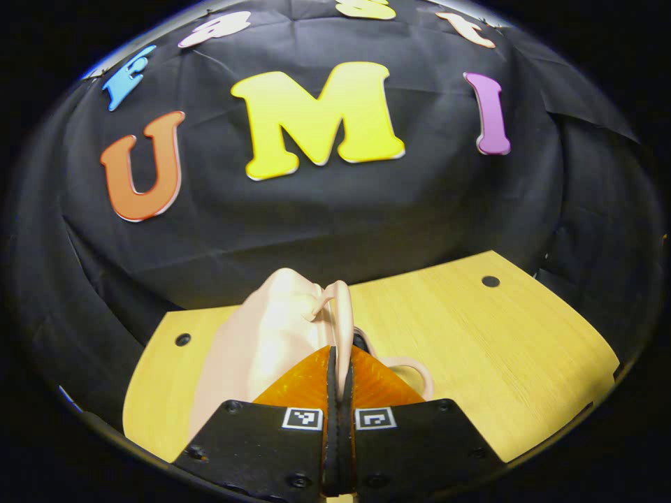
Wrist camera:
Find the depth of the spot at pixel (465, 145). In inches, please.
Looks like 17.0 in.
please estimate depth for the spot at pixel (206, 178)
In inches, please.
Somewhere near 16.1 in.
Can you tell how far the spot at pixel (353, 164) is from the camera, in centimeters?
Maybe 44.8 cm.
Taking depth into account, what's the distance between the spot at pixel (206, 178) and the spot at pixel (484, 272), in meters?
approx 0.766 m
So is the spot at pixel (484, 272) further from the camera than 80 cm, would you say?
no
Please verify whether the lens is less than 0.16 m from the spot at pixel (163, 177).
no
